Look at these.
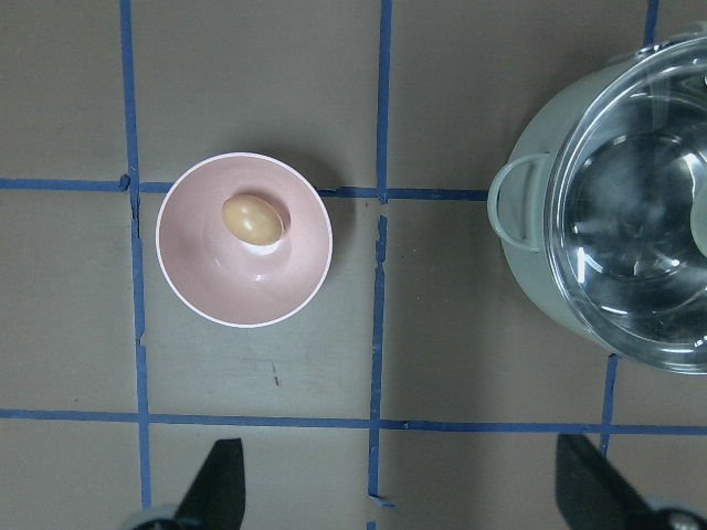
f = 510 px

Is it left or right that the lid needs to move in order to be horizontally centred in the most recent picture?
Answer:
left
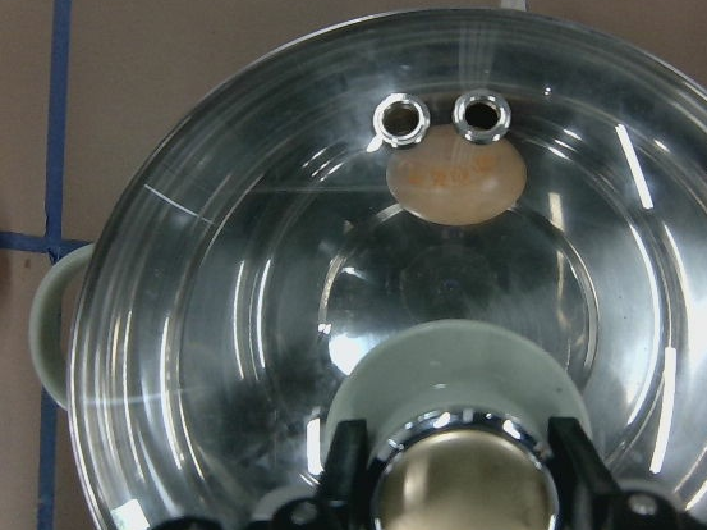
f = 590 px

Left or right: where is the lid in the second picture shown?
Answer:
right
